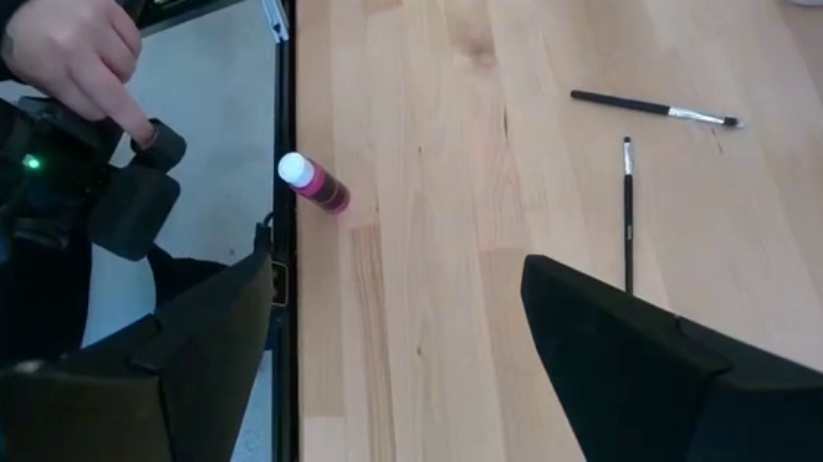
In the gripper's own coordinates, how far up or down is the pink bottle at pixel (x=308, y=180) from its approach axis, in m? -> 0.086 m down
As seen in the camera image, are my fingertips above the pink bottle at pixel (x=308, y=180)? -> no
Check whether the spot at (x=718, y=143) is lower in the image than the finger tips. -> no
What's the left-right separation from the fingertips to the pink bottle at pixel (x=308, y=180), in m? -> 0.055 m to the left
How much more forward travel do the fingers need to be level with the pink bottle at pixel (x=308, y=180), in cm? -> 31.7 cm
